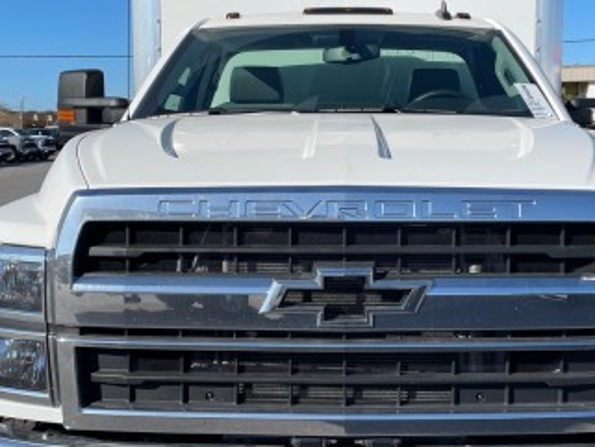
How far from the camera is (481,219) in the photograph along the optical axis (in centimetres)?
256

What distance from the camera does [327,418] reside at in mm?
2582

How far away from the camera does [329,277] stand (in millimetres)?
2548

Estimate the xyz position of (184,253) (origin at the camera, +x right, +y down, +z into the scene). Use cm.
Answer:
(-31, 8, 263)

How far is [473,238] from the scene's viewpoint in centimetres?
261

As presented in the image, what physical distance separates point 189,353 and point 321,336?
371 mm

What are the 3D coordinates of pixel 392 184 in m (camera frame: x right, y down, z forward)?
(0.27, -0.11, 2.63)

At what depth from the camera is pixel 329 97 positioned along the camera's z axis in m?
4.23

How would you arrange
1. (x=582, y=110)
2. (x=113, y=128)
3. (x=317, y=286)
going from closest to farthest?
(x=317, y=286) → (x=113, y=128) → (x=582, y=110)

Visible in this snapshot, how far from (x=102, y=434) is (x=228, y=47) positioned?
247 centimetres

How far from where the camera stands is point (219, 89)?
14.4 feet

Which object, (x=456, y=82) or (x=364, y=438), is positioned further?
(x=456, y=82)

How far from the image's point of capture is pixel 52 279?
2.64 m

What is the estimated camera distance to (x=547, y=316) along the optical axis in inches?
101

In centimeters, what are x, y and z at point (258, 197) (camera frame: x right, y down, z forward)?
(-11, -7, 261)

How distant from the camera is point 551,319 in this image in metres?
2.56

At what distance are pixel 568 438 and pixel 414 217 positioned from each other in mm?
754

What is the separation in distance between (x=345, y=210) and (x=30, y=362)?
38.9 inches

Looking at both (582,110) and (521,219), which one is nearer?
(521,219)

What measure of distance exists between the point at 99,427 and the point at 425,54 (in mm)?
2537

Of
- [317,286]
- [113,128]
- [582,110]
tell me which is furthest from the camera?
[582,110]

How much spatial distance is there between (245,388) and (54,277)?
61 cm

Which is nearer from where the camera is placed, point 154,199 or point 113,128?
point 154,199
